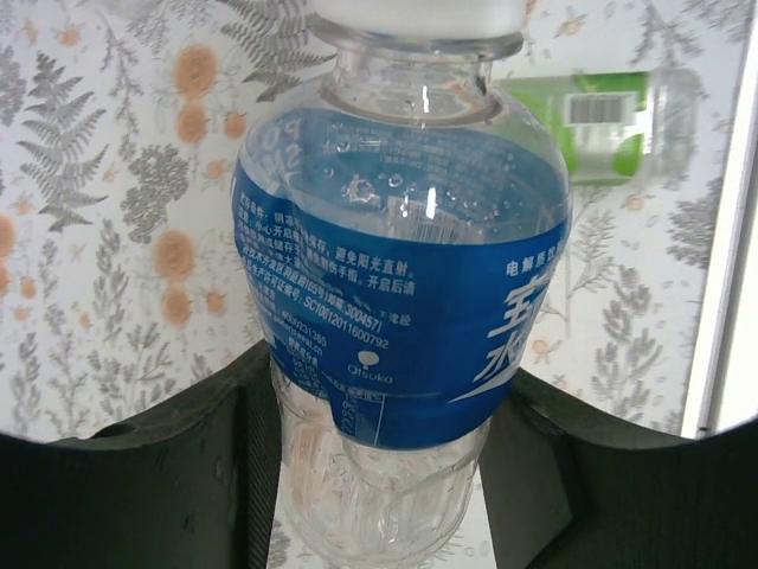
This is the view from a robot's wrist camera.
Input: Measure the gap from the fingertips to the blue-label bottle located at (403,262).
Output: I'd put it at 8.8 cm.
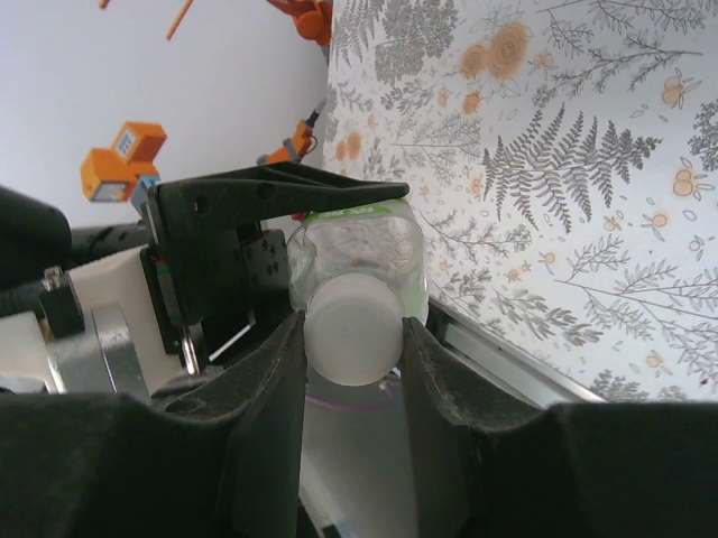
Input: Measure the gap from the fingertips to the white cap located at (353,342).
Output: I'd put it at 1.4 cm.
